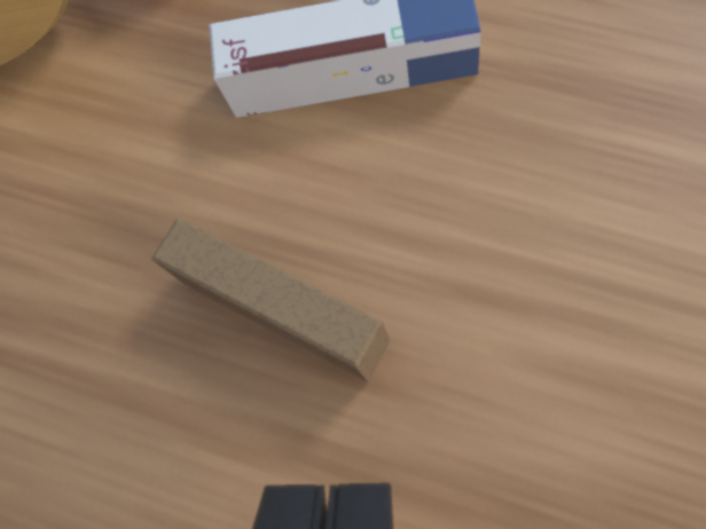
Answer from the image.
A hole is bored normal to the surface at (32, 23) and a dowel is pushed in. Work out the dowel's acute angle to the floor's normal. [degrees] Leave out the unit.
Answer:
90
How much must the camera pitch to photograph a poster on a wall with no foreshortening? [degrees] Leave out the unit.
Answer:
71
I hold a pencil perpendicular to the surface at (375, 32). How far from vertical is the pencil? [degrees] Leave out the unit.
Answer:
0
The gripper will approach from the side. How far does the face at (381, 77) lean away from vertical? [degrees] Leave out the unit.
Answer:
0
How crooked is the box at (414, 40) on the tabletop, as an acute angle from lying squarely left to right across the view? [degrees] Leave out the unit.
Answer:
8
